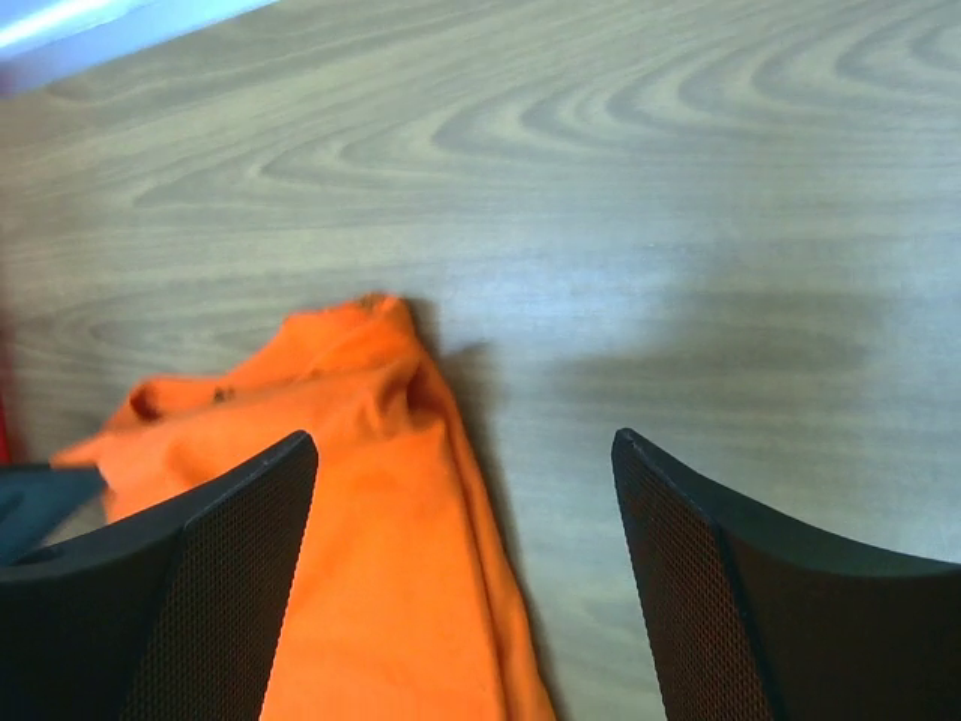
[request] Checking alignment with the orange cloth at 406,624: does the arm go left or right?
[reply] Left.
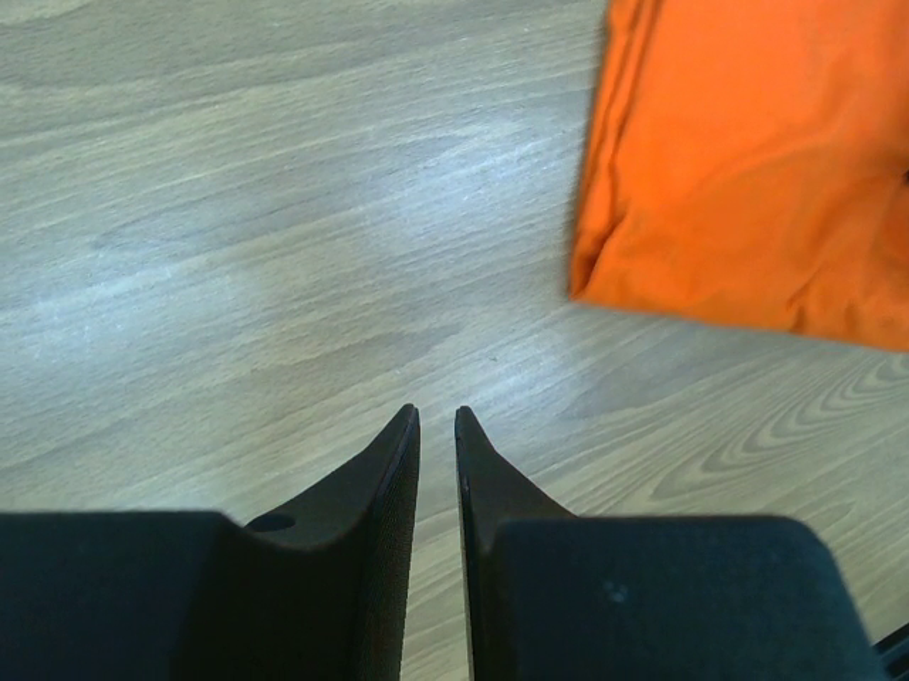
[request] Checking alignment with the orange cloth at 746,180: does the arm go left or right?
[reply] Right.
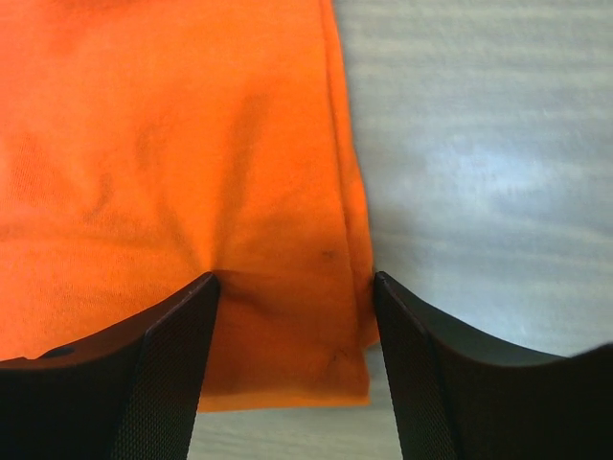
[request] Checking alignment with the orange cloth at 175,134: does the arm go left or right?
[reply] Left.
